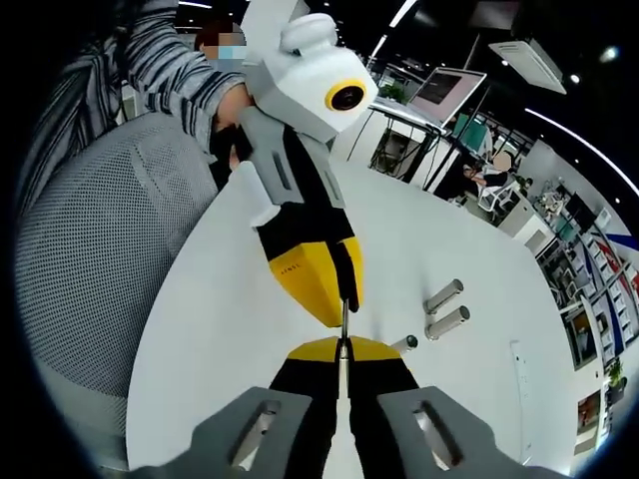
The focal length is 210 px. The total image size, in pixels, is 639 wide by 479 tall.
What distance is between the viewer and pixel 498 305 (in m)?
0.330

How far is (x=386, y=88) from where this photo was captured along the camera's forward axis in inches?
110.05

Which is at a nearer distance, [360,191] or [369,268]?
[369,268]

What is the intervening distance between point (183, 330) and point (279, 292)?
0.376 ft

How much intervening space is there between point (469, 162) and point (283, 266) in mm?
2760

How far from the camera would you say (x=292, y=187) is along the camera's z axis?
107 mm

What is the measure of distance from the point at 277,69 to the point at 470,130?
1819 millimetres

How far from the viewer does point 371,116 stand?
167.0cm

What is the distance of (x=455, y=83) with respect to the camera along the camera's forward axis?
43.0 cm

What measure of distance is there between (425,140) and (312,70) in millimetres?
757

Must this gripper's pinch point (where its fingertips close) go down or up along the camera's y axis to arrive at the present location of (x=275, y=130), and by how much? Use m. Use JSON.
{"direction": "up", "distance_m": 0.130}

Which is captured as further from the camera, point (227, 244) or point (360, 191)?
point (360, 191)

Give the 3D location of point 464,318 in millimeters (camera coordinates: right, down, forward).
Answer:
(150, 84, 195)

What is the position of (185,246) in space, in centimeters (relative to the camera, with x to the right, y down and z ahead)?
(-18.3, 0.3, 21.7)

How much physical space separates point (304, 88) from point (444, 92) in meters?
0.674

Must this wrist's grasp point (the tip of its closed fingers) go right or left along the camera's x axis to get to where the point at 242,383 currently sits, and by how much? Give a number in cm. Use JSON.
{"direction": "left", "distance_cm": 8.5}

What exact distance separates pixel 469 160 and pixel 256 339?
9.211 ft

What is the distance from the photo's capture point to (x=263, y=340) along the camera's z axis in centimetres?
18.2

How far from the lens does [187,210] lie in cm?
24.5

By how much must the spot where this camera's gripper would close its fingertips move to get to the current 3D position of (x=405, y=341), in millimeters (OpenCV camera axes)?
(59, 22, 36)

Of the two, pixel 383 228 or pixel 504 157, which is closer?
pixel 383 228

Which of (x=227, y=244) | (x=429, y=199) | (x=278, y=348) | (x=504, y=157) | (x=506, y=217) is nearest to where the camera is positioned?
(x=278, y=348)

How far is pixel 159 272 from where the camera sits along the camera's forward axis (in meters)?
0.198

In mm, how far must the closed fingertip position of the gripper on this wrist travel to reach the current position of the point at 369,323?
117

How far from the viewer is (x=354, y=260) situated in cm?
13.2

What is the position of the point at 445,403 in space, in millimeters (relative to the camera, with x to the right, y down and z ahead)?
(34, 48, 43)

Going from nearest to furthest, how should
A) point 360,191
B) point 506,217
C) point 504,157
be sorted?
point 360,191, point 504,157, point 506,217
